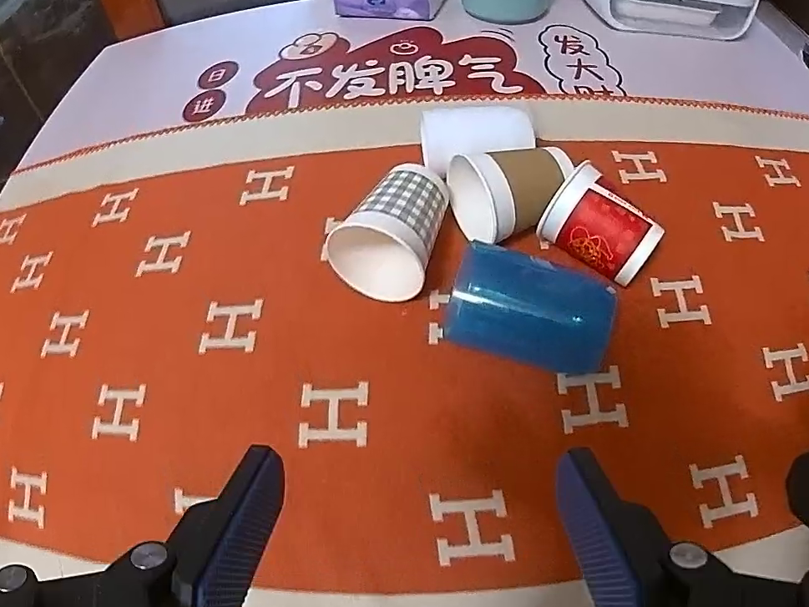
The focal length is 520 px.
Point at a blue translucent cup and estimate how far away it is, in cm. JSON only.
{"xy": [521, 307], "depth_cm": 31.5}
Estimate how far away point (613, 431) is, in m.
0.33
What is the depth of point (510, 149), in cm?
38.6
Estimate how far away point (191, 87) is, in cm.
57.5
